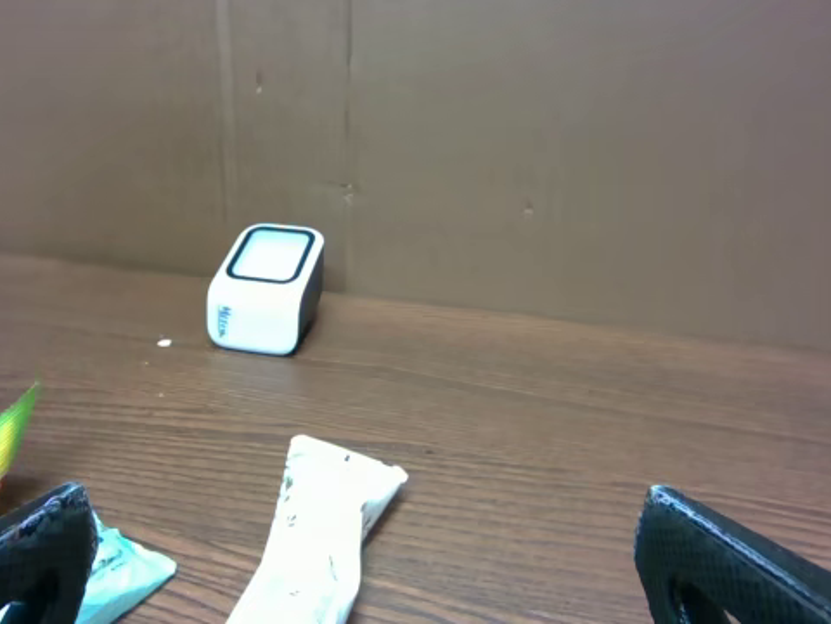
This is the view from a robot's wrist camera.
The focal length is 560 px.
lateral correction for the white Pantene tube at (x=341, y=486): left
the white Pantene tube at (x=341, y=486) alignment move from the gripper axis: left by 1 centimeter; down by 16 centimeters
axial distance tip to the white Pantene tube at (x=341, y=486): 19 centimeters
